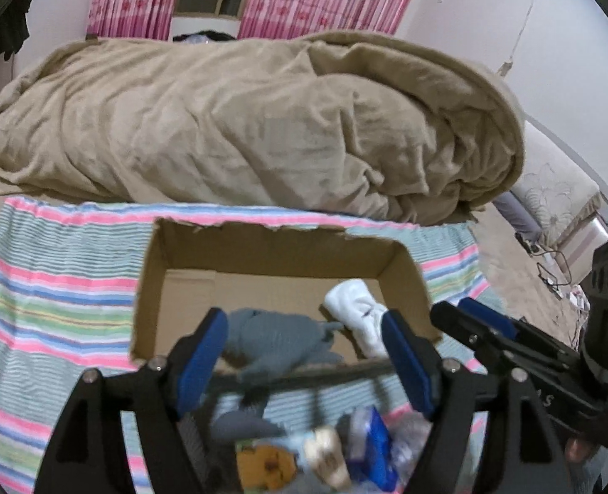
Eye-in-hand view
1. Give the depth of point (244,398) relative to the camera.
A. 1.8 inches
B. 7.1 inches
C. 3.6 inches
B
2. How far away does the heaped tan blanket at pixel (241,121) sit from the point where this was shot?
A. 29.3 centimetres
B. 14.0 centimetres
A
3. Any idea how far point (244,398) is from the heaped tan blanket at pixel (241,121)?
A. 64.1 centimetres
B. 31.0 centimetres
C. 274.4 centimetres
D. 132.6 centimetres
B
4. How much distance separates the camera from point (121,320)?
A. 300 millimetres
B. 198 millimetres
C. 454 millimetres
B
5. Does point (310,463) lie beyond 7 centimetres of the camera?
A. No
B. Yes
B
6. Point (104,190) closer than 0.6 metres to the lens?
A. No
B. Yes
B
